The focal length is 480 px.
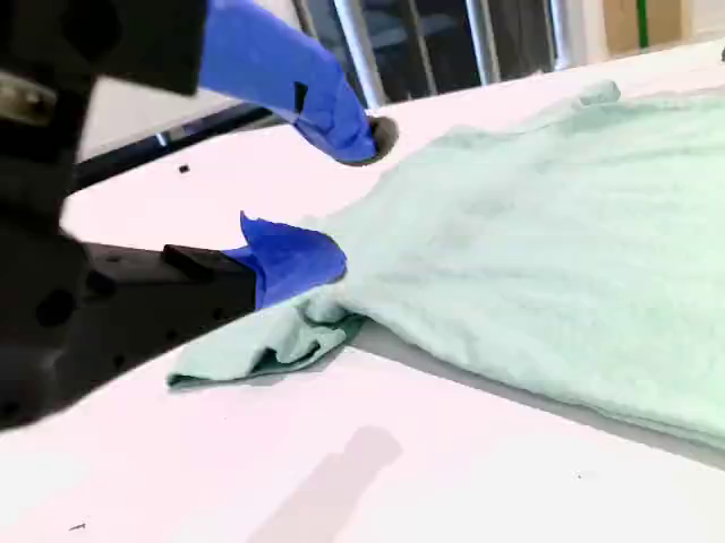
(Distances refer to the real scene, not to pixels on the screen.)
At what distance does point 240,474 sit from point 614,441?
3.48 inches

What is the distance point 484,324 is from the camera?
142 millimetres

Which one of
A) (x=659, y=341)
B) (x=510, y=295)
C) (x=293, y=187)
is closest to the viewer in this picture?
(x=659, y=341)

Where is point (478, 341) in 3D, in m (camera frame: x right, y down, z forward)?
(0.025, 0.024, 0.136)

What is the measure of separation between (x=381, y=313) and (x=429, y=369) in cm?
3.1

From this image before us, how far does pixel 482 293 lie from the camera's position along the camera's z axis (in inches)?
6.20

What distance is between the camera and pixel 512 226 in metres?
0.197

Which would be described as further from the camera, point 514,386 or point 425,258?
point 425,258

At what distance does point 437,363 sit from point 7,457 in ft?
0.484

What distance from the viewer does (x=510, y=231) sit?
194 mm

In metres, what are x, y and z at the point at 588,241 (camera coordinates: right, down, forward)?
(0.068, -0.008, 0.167)

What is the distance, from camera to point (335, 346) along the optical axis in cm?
16.7

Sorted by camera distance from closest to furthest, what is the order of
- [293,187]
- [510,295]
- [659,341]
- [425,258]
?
[659,341] < [510,295] < [425,258] < [293,187]

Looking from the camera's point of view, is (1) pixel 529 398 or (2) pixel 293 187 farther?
(2) pixel 293 187

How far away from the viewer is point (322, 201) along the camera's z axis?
336 mm

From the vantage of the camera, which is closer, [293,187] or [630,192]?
[630,192]

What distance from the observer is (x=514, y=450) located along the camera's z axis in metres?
0.106

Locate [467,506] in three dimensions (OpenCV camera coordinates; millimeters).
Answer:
(16, 53, 98)

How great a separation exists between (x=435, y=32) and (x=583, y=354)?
1.883 m

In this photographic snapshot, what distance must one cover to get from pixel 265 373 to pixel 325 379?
0.085 ft

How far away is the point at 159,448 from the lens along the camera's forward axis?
0.147 meters

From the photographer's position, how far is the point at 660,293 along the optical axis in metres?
0.131
